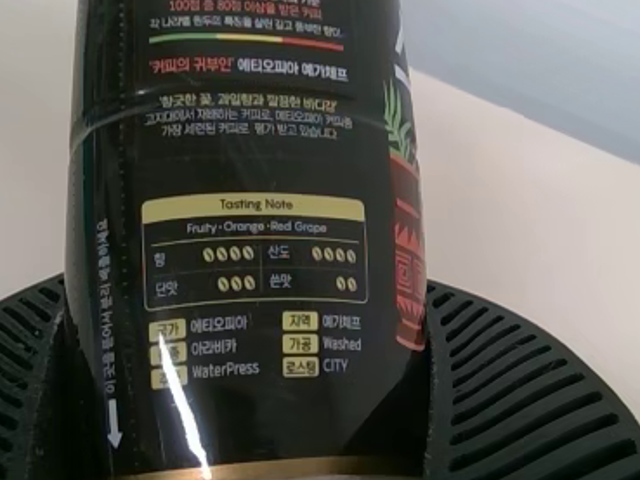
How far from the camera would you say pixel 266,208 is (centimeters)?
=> 9.6 centimeters
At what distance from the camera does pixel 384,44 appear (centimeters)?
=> 11.3 centimeters
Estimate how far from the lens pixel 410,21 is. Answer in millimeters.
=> 374 millimeters
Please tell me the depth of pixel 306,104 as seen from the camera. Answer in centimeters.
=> 10.2 centimeters
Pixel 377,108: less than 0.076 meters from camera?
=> no
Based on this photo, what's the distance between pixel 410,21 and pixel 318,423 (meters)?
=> 0.320 meters
